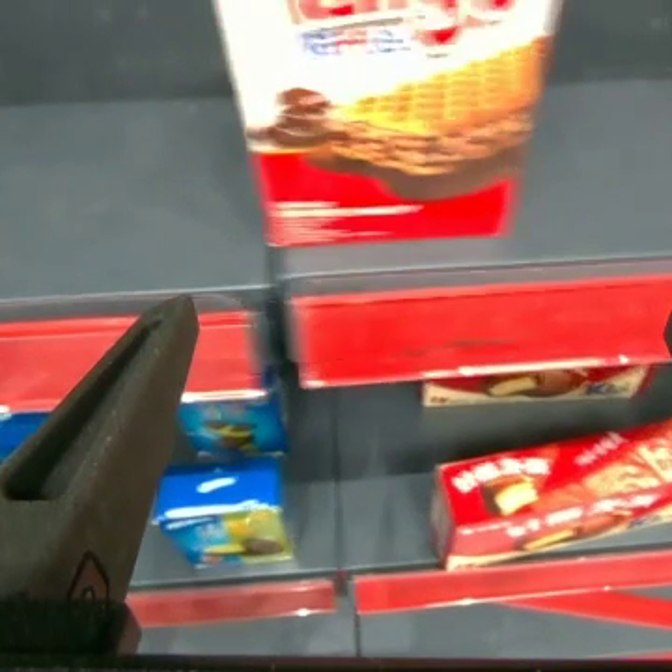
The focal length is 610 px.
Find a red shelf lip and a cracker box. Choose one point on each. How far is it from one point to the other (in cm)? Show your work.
Red shelf lip: pixel (392, 335), depth ≈ 24.7 cm
Cracker box: pixel (389, 86), depth ≈ 19.5 cm
Difference across the image ≈ 8.0 cm
Depth difference = 24.7 - 19.5 = 5.2 cm
Distance = √(difference across the image² + depth difference²) = √(8.0² + 5.2²) = 9.5 cm
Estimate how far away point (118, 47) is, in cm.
34.7
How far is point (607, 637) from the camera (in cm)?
59.6
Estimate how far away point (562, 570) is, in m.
0.571
